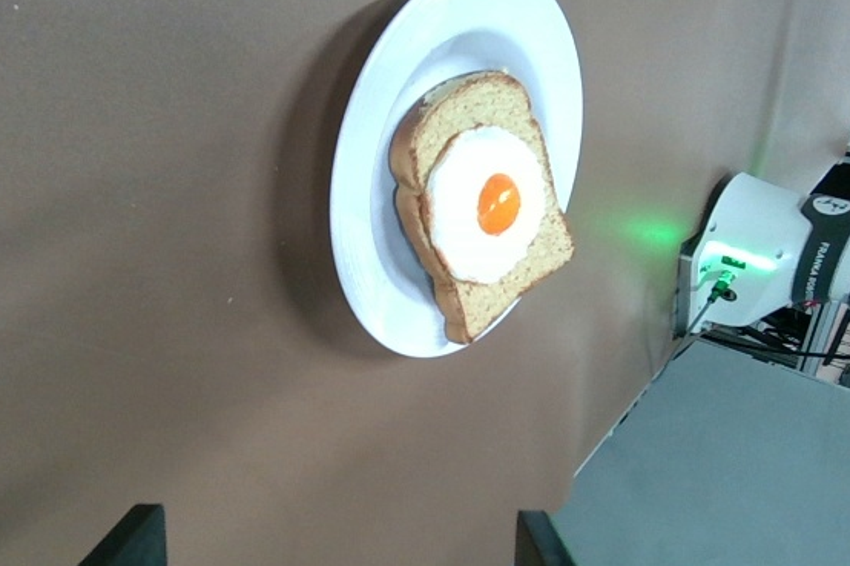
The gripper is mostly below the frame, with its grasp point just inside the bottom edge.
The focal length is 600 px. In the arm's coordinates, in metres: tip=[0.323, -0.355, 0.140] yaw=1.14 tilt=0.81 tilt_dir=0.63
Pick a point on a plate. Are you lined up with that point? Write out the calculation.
Plate: pixel (375, 144)
Going straight down, the gripper lands at: (127, 354)
Error right in the image ≈ 0.122 m
Error up in the image ≈ 0.079 m
Image right, in the arm's axes = (cos(yaw), sin(yaw)) = (cos(1.14), sin(1.14)) = (0.418, 0.909)
Image up, in the arm's axes = (-sin(yaw), cos(yaw)) = (-0.909, 0.418)
Move = error right × image right + error up × image up = 0.122 × (0.418, 0.909) + 0.079 × (-0.909, 0.418) = (-0.021, 0.144) m
Target = tip + move = (0.323, -0.355) + (-0.021, 0.144) = (0.302, -0.211) m
Length of the move = √((-0.021)² + 0.144²) = 0.146 m
Lined up (within 0.02 m)? 0.146 ≥ 0.02, so no
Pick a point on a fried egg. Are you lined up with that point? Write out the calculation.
Fried egg: pixel (485, 203)
Going straight down, the gripper lands at: (127, 354)
Error right in the image ≈ 0.195 m
Error up in the image ≈ 0.039 m
Image right, in the arm's axes = (cos(yaw), sin(yaw)) = (cos(1.14), sin(1.14)) = (0.418, 0.909)
Image up, in the arm's axes = (-sin(yaw), cos(yaw)) = (-0.909, 0.418)
Move = error right × image right + error up × image up = 0.195 × (0.418, 0.909) + 0.039 × (-0.909, 0.418) = (0.046, 0.194) m
Target = tip + move = (0.323, -0.355) + (0.046, 0.194) = (0.369, -0.161) m
Length of the move = √(0.046² + 0.194²) = 0.199 m
Lined up (within 0.02 m)? 0.199 ≥ 0.02, so no
